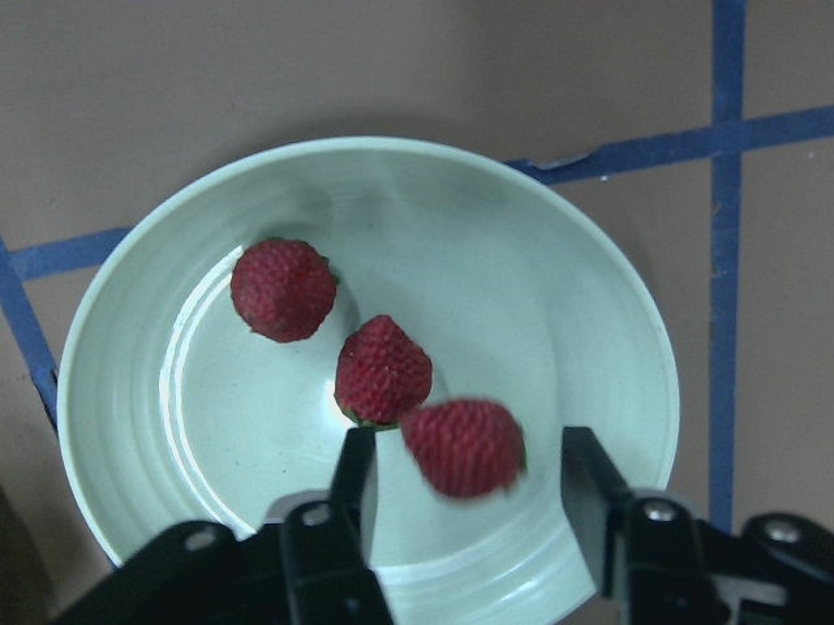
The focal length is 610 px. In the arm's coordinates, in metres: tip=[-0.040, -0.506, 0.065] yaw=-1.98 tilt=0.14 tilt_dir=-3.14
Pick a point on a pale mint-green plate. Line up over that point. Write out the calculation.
Pale mint-green plate: pixel (194, 313)
Where the gripper would land: (461, 404)
Gap right in the picture ≈ -0.083 m
Gap up in the picture ≈ 0.026 m
Picture right, in the arm's axes = (cos(yaw), sin(yaw)) = (cos(-1.98), sin(-1.98)) = (-0.398, -0.917)
Picture up, in the arm's axes = (-sin(yaw), cos(yaw)) = (0.917, -0.398)
Move = gap right * picture right + gap up * picture up = -0.083 * (-0.398, -0.917) + 0.026 * (0.917, -0.398) = (0.057, 0.066) m
Goal = tip + move = (-0.040, -0.506) + (0.057, 0.066) = (0.017, -0.440) m
Length of the move = sqrt(0.057^2 + 0.066^2) = 0.087 m
Lined up before moving (within 0.02 m)? 0.087 >= 0.02, so no
